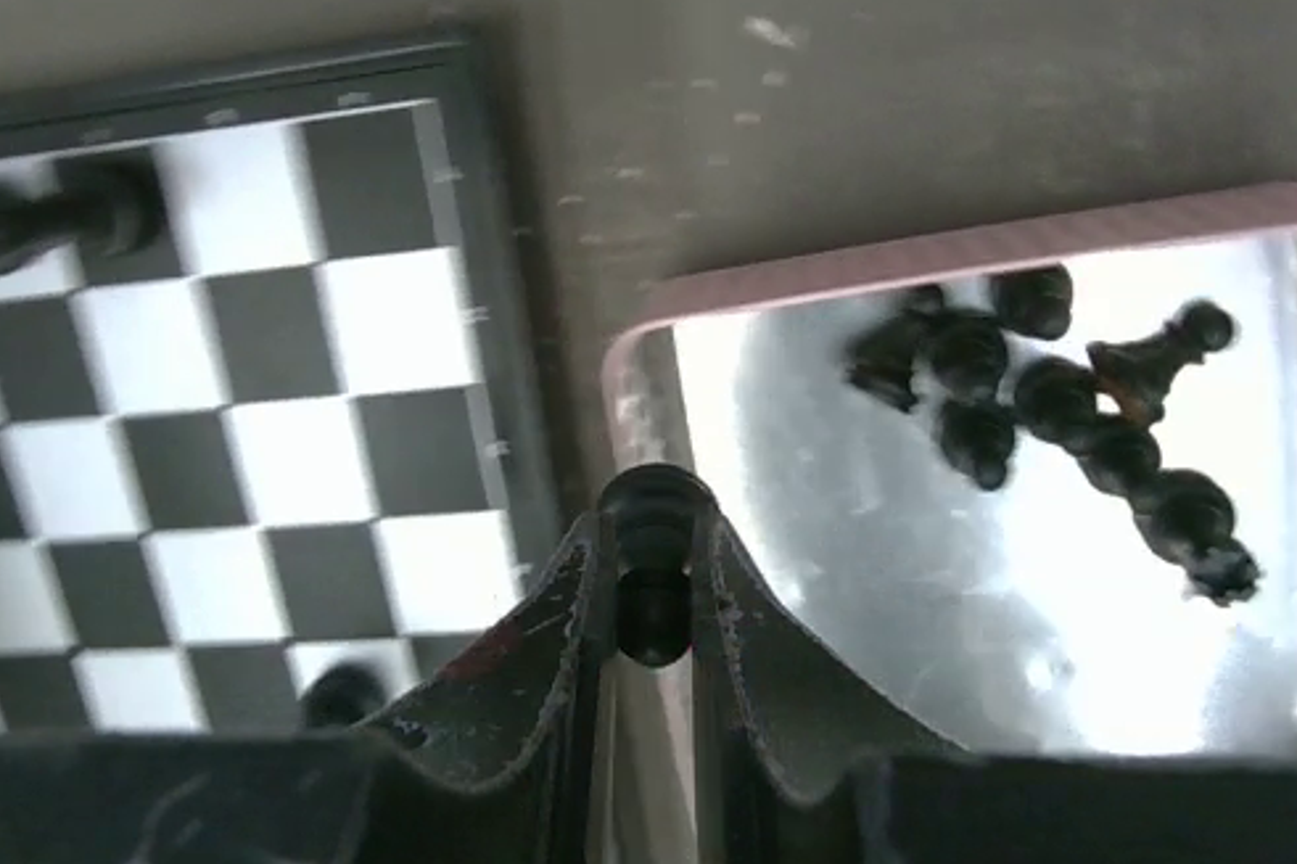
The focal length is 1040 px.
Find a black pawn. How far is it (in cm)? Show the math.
Position in the image: (1137, 371)
Edges: (1105, 390), (1234, 337)
Apparent size = √((1234 - 1105)² + (390 - 337)²) = 139 px
Physical size ≈ 3.3 cm
Distance from the camera = focal length · physical size / apparent size = 1040 · 3.3 / 139 = 24.7 cm
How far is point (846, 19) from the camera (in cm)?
24.9
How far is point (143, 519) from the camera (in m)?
0.292
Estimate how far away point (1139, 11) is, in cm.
24.0
